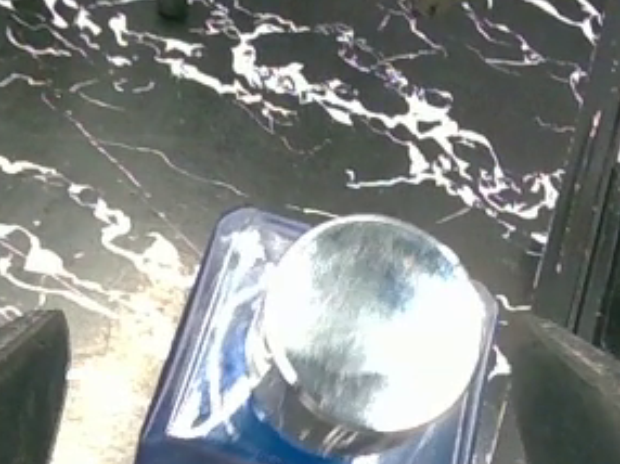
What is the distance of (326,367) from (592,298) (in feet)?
1.326

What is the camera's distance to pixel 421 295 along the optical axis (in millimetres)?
125

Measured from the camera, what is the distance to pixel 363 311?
12.4 cm

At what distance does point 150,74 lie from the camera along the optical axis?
502 millimetres

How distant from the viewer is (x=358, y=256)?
12.7cm

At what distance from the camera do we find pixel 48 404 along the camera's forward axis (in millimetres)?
140

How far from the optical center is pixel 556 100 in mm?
550

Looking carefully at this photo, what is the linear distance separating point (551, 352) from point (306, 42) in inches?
16.89

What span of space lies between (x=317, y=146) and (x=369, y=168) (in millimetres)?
33

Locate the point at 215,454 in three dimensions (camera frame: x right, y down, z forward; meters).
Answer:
(-0.018, 0.043, 0.164)

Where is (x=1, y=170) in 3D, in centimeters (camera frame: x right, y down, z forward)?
(-16.8, -3.4, 45.9)

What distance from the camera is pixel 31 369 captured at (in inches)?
5.11

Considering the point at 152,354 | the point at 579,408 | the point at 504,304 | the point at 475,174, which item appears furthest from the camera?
the point at 475,174

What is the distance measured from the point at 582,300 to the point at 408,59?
0.183m

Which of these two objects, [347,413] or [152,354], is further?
[152,354]

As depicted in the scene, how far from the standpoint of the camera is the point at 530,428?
13.9 centimetres

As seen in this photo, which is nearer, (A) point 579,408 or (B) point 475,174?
(A) point 579,408

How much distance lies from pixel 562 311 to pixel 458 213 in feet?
0.266

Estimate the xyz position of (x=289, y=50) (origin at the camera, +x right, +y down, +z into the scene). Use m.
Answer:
(-0.013, -0.112, 0.527)

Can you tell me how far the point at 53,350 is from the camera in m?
0.143

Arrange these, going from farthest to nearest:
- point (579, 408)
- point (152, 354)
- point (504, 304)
point (504, 304)
point (152, 354)
point (579, 408)

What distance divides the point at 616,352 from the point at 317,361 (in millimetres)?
394
